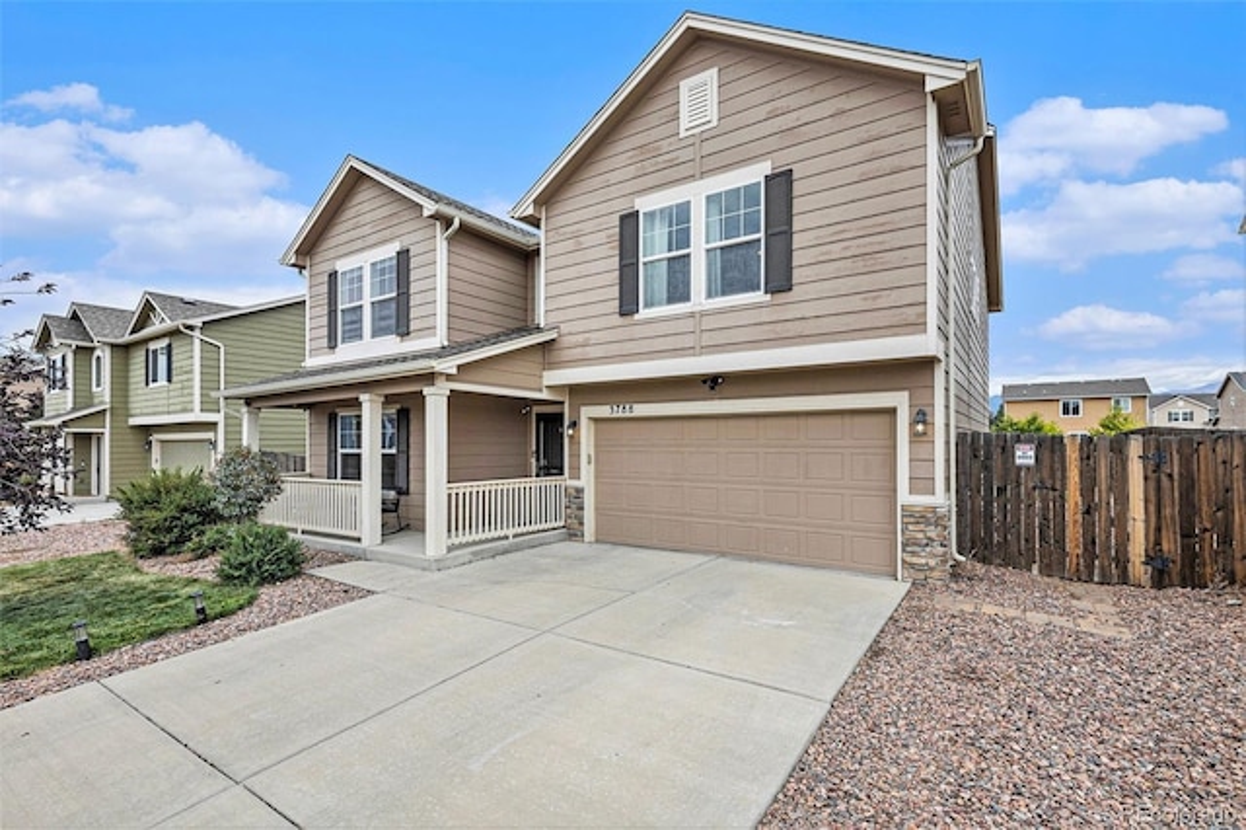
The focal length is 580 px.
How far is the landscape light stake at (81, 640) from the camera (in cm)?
501.6
